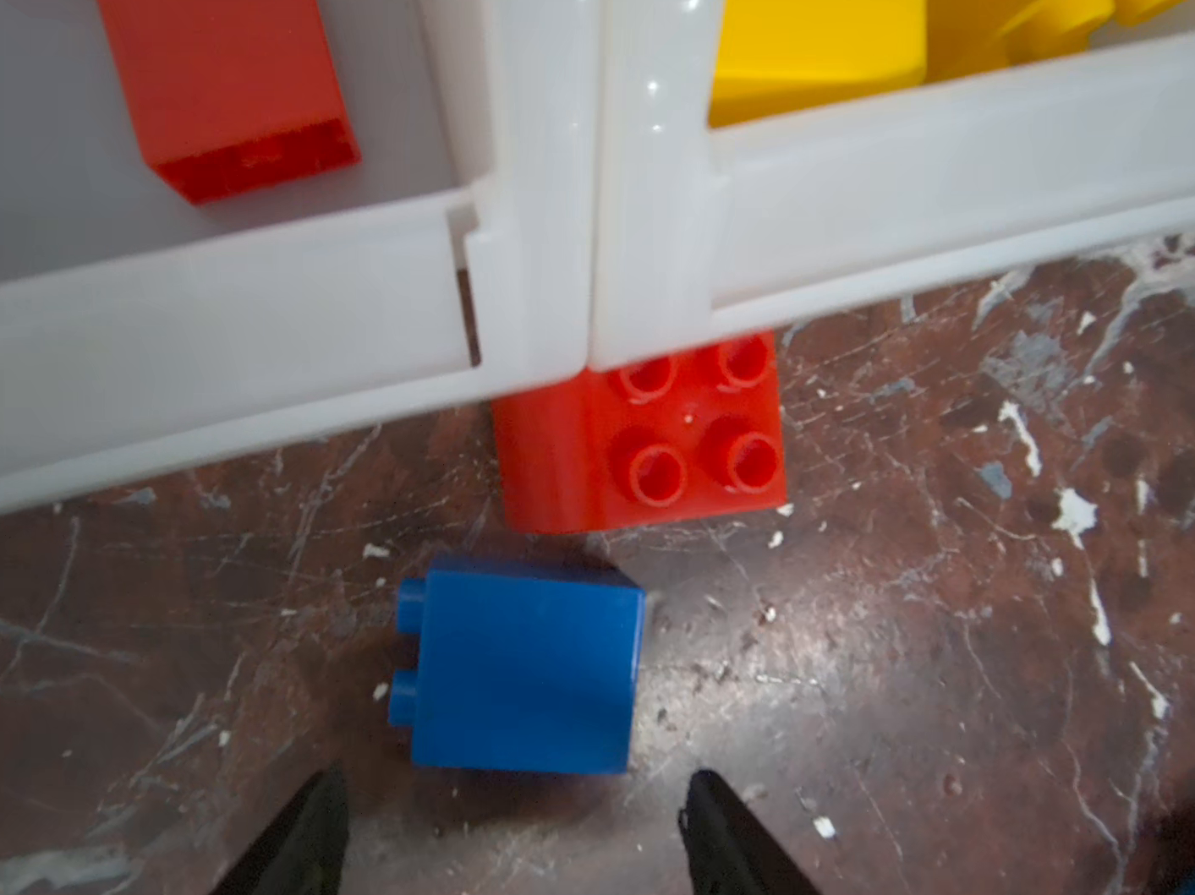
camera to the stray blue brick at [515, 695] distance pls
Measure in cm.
Roughly 9.9 centimeters
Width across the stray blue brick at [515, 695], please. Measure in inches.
Roughly 1.5 inches
